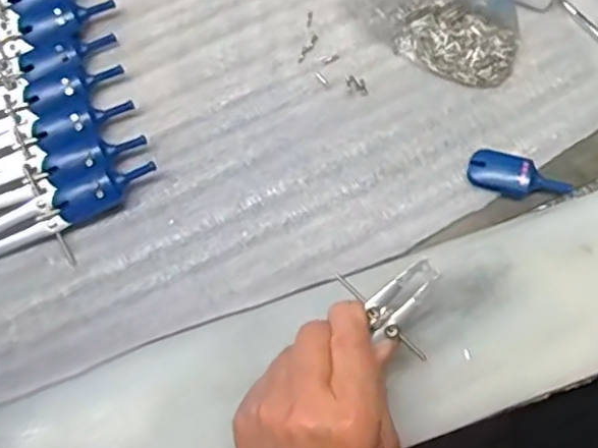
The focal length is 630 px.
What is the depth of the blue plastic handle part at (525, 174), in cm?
36.3
